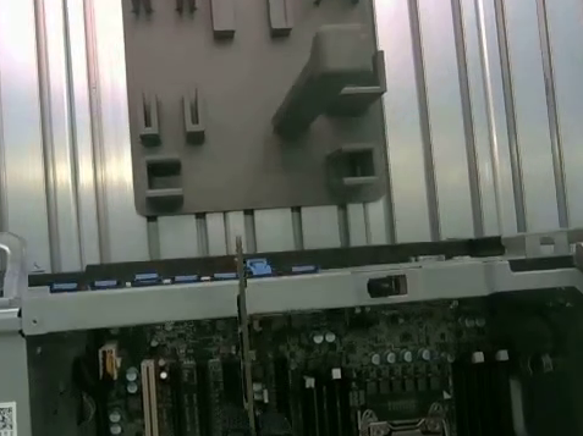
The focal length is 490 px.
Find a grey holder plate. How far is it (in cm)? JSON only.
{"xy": [254, 64], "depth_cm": 39.9}
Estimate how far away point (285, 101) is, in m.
0.35
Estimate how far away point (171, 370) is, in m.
0.37
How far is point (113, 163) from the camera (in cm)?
39.4
